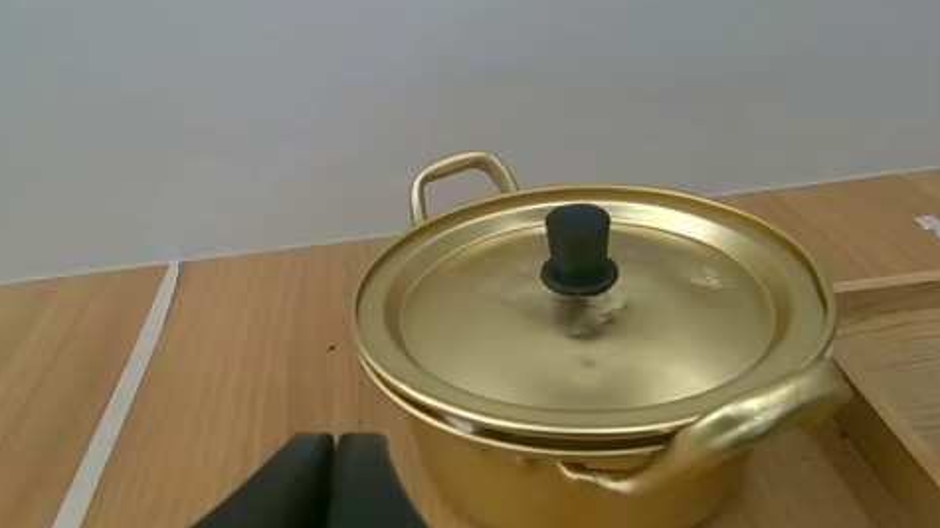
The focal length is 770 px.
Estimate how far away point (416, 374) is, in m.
0.251
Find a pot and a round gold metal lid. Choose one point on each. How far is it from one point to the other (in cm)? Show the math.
Pot: pixel (588, 394), depth ≈ 23.3 cm
Round gold metal lid: pixel (719, 307), depth ≈ 26.6 cm
Offset in the image plane ≈ 5.8 cm
Depth offset = 26.6 - 23.3 = 3.3 cm
Distance = √(offset in the image plane² + depth offset²) = √(5.8² + 3.3²) = 6.7 cm
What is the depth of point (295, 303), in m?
0.438
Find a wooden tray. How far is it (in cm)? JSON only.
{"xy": [935, 347], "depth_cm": 32.8}
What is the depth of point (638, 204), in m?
0.333
